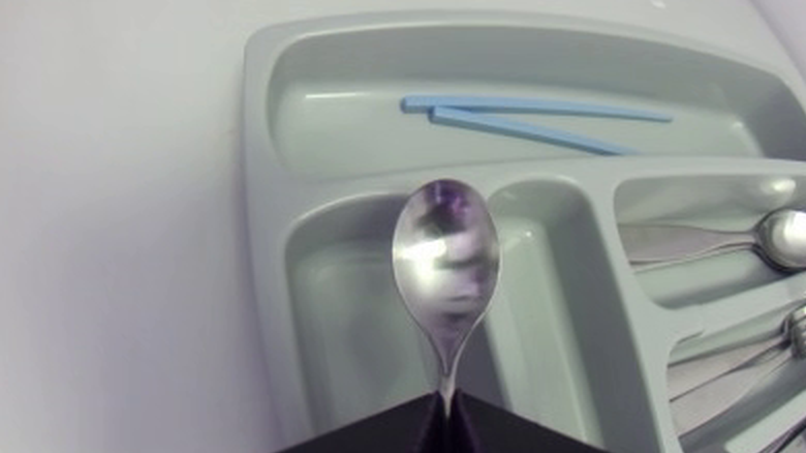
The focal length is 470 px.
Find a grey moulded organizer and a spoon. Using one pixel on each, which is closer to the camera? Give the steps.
Grey moulded organizer: at (592, 323), depth ≈ 16.9 cm
Spoon: at (445, 238), depth ≈ 10.9 cm
Compare the depths: 10.9 < 16.9
Closer to the camera: spoon
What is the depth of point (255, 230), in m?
0.138
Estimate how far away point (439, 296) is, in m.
0.109
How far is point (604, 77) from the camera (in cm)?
23.7
